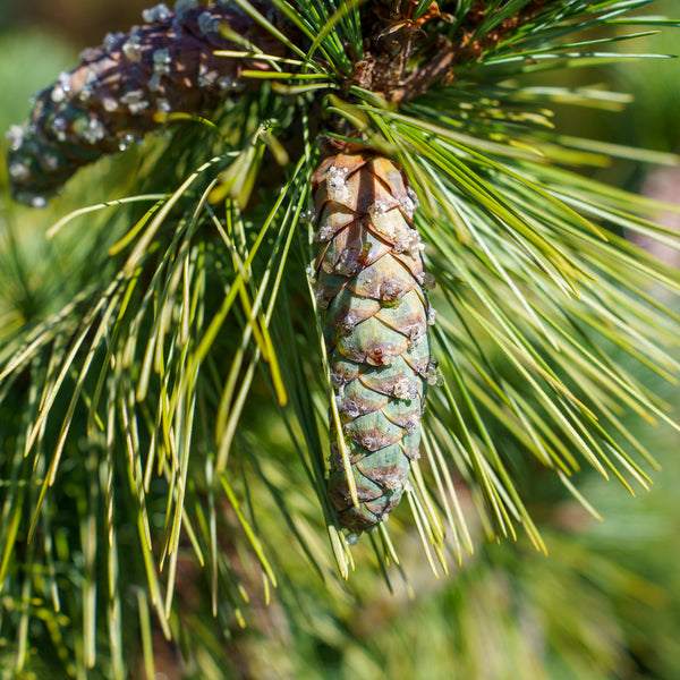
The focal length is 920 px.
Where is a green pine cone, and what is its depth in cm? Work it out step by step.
Location: (370, 326)
Opposite edges: (363, 153), (376, 524)
Size in pixels = sqrt((376 - 363)^2 + (524 - 153)^2) = 371 px
Actual size: about 10.5 cm
Distance = focal length * actual size / size in pixels = 920 * 10.5 / 371 = 26.0 cm
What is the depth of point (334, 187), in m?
0.259
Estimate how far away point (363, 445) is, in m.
0.261
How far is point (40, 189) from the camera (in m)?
0.337
